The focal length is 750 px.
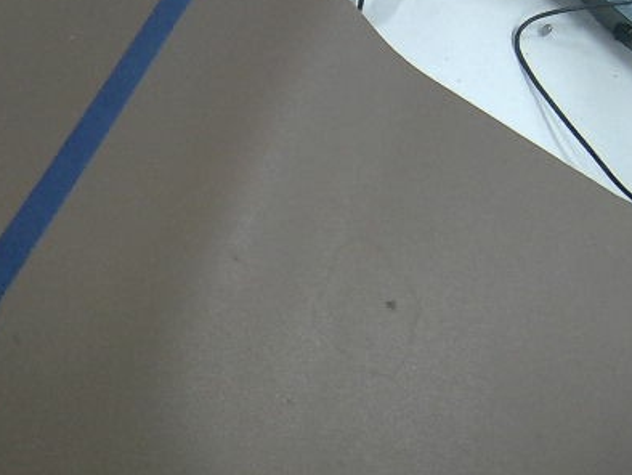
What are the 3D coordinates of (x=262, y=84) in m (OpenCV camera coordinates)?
(-0.021, -0.059, 0.291)

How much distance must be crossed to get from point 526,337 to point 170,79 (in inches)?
6.55

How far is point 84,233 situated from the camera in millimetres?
228

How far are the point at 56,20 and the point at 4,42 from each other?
2.2 cm

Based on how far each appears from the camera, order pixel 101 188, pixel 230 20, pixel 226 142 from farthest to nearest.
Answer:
1. pixel 230 20
2. pixel 226 142
3. pixel 101 188

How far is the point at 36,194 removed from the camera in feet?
0.742

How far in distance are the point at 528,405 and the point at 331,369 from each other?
0.268 feet

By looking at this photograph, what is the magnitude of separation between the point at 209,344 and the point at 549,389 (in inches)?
5.38

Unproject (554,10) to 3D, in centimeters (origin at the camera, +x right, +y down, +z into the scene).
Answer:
(17.7, -17.0, 59.6)

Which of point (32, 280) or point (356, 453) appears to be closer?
point (32, 280)

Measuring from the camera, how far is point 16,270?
21.2cm

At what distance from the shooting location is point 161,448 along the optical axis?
209mm

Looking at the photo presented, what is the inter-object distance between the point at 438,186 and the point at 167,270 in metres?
0.126

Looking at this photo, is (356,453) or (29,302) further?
(356,453)

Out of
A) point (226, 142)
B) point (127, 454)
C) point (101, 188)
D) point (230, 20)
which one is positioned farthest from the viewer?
point (230, 20)

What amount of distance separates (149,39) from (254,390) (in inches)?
5.35

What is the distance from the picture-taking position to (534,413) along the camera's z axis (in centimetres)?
28.1

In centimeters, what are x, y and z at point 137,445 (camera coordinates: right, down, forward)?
(-5.1, 5.9, 20.6)

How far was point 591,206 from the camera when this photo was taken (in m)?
0.350

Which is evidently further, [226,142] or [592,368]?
[592,368]

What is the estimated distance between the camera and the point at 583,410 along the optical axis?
29.2 cm

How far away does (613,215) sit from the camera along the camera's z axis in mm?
355

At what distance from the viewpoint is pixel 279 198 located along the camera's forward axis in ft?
0.888
